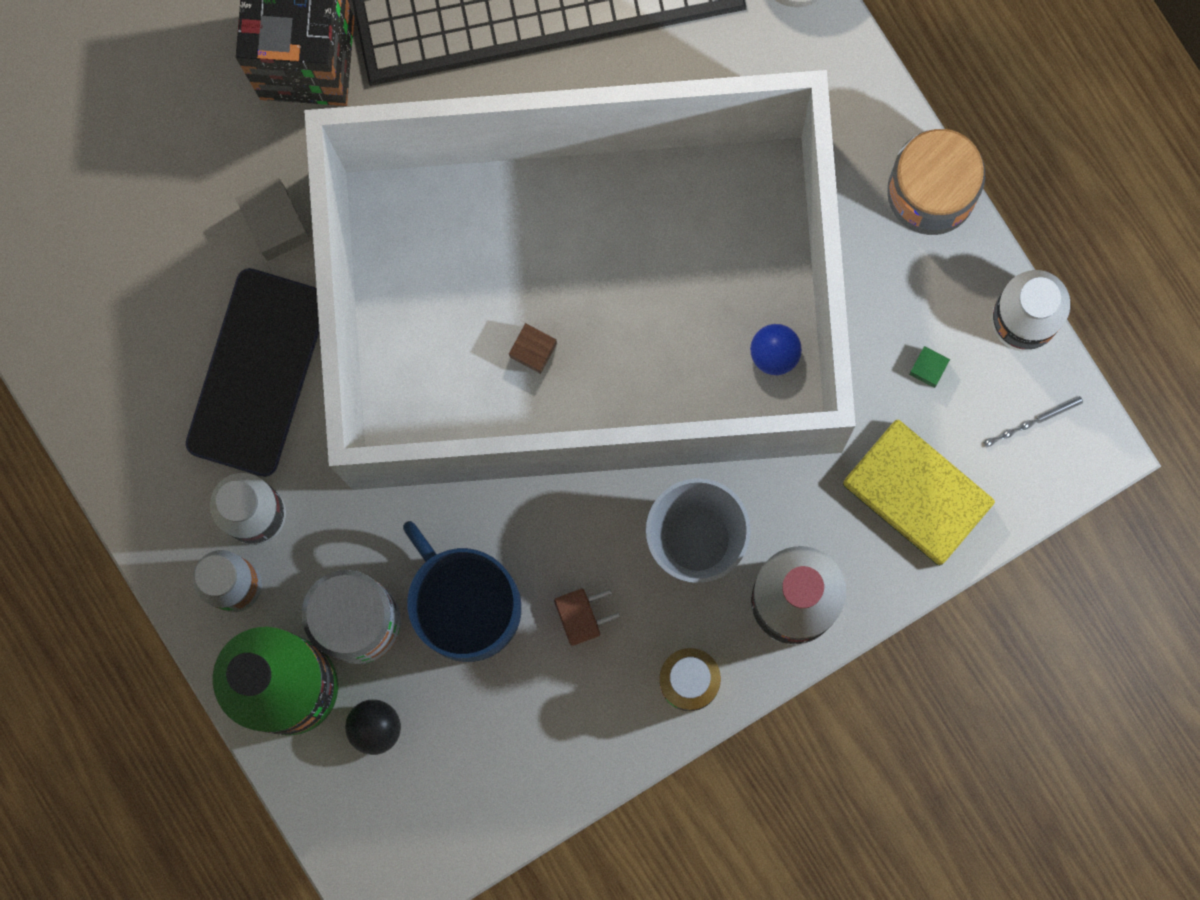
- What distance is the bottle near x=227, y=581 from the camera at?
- 2.89 m.
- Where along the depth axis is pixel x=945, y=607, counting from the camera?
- 3.64 m.
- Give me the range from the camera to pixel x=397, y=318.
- 3.03 m.
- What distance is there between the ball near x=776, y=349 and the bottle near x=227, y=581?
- 0.46 m.
